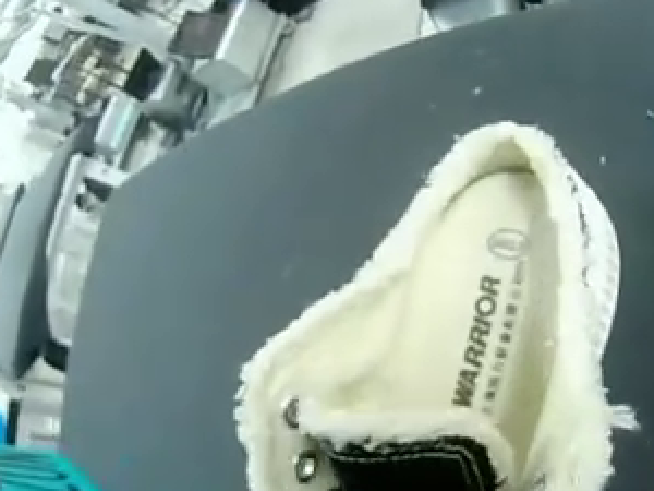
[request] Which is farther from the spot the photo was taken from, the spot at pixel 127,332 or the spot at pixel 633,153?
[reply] The spot at pixel 127,332 is deeper.
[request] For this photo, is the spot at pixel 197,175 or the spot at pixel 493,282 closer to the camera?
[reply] It's the spot at pixel 493,282.
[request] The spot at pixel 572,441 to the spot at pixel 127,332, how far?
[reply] Somewhere around 440 millimeters.
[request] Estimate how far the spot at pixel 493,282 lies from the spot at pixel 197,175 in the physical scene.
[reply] About 341 millimeters apart.
